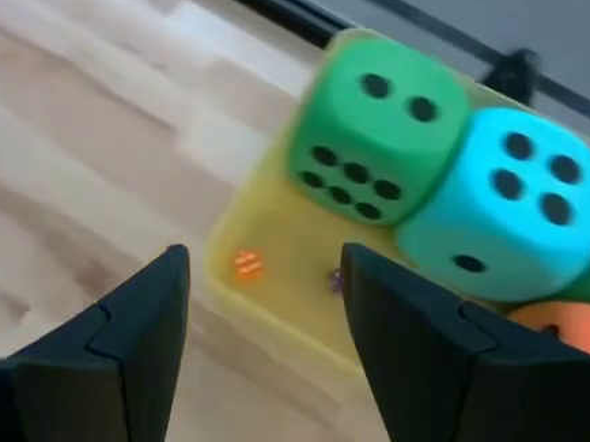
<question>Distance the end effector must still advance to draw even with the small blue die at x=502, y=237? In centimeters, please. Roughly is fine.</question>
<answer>Approx. 10 centimeters</answer>
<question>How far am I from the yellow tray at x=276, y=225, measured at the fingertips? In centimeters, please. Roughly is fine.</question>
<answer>Approx. 18 centimeters</answer>
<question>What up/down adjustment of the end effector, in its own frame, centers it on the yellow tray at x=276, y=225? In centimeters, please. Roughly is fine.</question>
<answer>Down 6 centimeters</answer>
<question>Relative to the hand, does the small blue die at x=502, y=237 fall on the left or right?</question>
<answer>Right</answer>
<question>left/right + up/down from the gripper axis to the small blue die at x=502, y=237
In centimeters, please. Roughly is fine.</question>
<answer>Right 12 centimeters; down 4 centimeters</answer>
